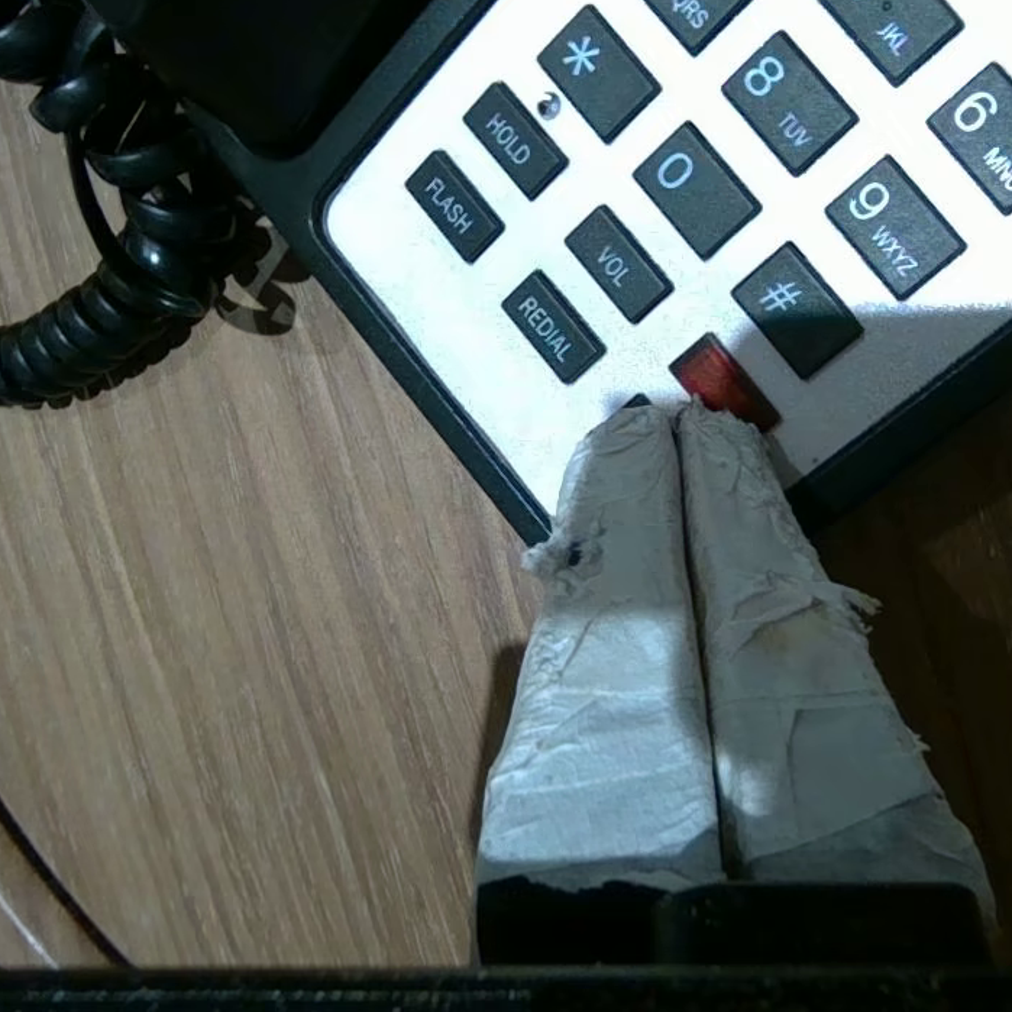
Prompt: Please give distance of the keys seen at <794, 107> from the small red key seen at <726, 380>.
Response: Around 3.4 centimetres, point to point.

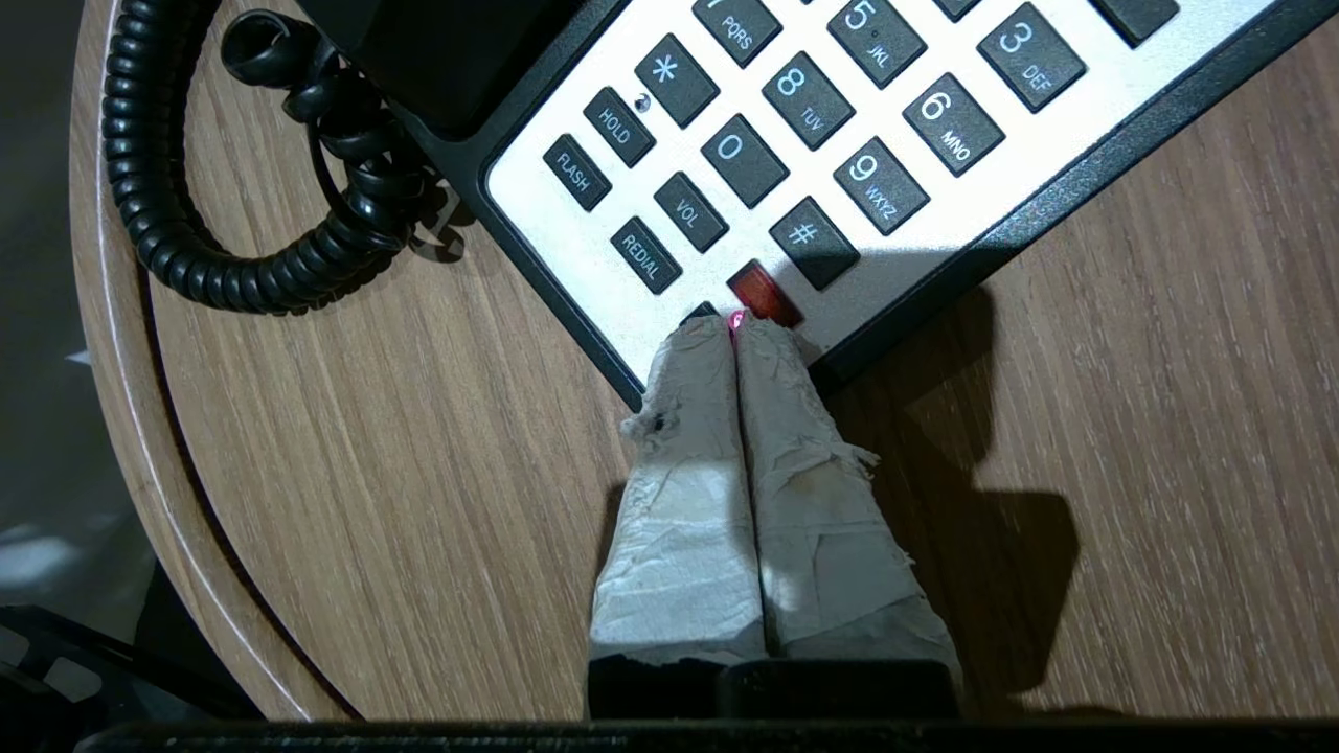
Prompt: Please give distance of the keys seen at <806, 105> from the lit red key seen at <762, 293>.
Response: Around 3.4 centimetres, point to point.

